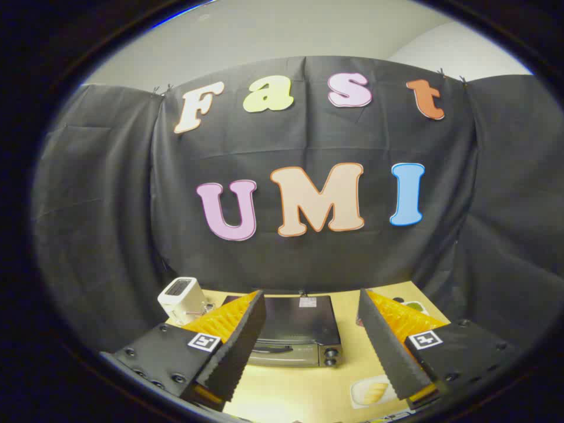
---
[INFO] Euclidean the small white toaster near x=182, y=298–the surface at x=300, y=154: 0.77 metres
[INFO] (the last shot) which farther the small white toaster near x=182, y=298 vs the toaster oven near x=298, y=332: the small white toaster
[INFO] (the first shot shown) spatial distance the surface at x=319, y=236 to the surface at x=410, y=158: 0.54 metres
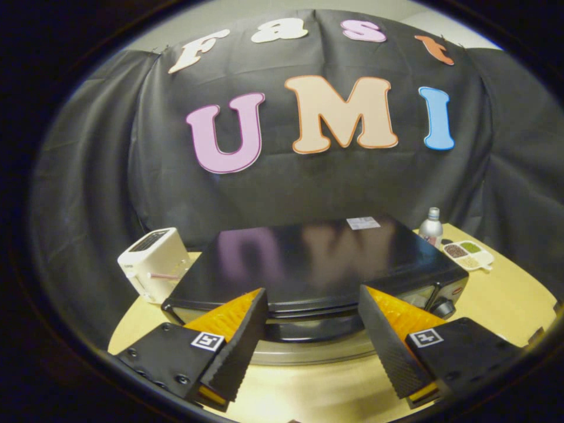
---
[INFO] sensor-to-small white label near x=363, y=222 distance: 0.29 metres
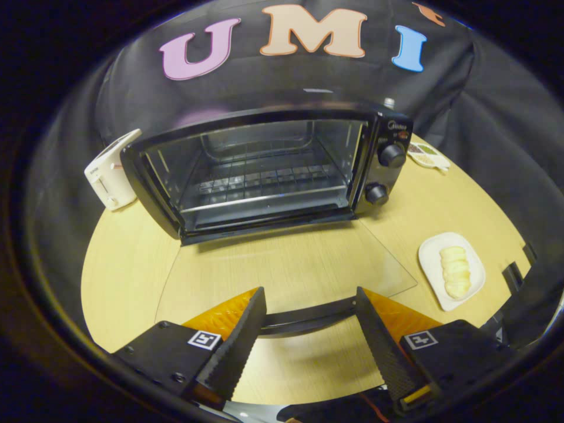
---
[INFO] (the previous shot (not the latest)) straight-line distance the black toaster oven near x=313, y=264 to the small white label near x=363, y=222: 0.15 metres
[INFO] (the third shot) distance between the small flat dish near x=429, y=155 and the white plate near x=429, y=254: 0.41 metres
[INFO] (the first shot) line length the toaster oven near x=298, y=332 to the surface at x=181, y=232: 0.78 metres
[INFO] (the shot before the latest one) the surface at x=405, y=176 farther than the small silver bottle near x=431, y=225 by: 0.23 metres
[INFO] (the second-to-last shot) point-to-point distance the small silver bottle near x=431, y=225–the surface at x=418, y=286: 0.30 metres
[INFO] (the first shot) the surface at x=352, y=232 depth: 0.75 metres
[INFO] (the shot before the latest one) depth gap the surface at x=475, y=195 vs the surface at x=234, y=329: 0.46 metres
